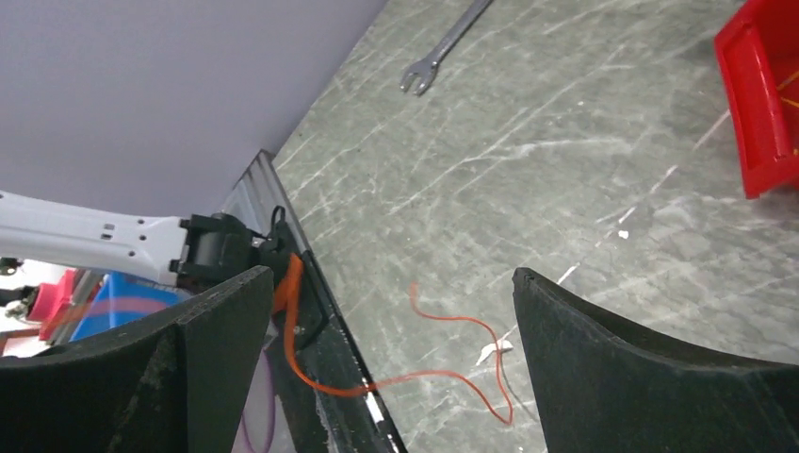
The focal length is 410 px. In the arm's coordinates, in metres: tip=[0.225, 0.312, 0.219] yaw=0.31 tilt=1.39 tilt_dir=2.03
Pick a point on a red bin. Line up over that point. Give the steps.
Red bin: pixel (758, 37)
Where the gripper would land: (581, 353)
Gap right in the picture: about 0.153 m
Gap up in the picture: about 0.164 m
Picture right, in the arm's axes = (cos(yaw), sin(yaw)) = (cos(0.31), sin(0.31)) = (0.952, 0.305)
Picture up, in the arm's axes = (-sin(yaw), cos(yaw)) = (-0.305, 0.952)
Move = gap right * picture right + gap up * picture up = 0.153 * (0.952, 0.305) + 0.164 * (-0.305, 0.952) = (0.096, 0.203) m
Goal = tip + move = (0.225, 0.312) + (0.096, 0.203) = (0.321, 0.515) m
Distance to move = sqrt(0.096^2 + 0.203^2) = 0.225 m
Already lined up (within 0.02 m)? 0.225 >= 0.02, so no
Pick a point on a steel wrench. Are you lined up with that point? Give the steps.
Steel wrench: pixel (423, 70)
Where the gripper would land: (581, 353)
Gap right in the picture: about -0.122 m
Gap up in the picture: about 0.350 m
Picture right, in the arm's axes = (cos(yaw), sin(yaw)) = (cos(0.31), sin(0.31)) = (0.952, 0.305)
Picture up, in the arm's axes = (-sin(yaw), cos(yaw)) = (-0.305, 0.952)
Move = gap right * picture right + gap up * picture up = -0.122 * (0.952, 0.305) + 0.350 * (-0.305, 0.952) = (-0.223, 0.296) m
Goal = tip + move = (0.225, 0.312) + (-0.223, 0.296) = (0.002, 0.608) m
Distance to move = sqrt((-0.223)^2 + 0.296^2) = 0.371 m
Lined up (within 0.02 m)? 0.371 >= 0.02, so no
